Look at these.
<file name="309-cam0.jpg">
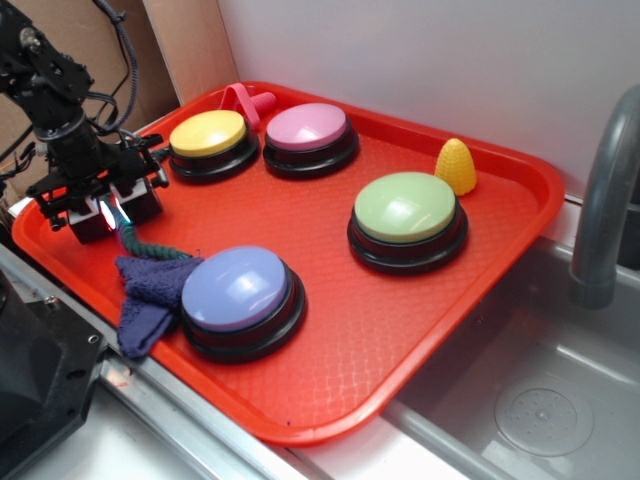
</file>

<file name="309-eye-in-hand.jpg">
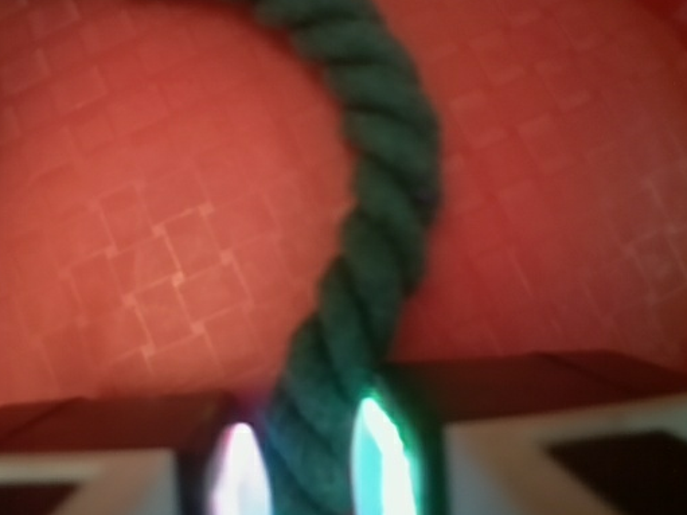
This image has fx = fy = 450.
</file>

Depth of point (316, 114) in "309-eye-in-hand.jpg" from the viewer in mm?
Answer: 68 millimeters
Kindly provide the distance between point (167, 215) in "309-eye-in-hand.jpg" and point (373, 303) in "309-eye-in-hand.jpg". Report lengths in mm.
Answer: 34 millimeters
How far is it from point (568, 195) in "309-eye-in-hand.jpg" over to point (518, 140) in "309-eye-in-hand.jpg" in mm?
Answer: 11 millimeters
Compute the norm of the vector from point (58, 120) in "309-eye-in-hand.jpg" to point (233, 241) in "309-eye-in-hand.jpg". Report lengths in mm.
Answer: 36 millimeters
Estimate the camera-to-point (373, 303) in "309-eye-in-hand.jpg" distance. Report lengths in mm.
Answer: 63 millimeters
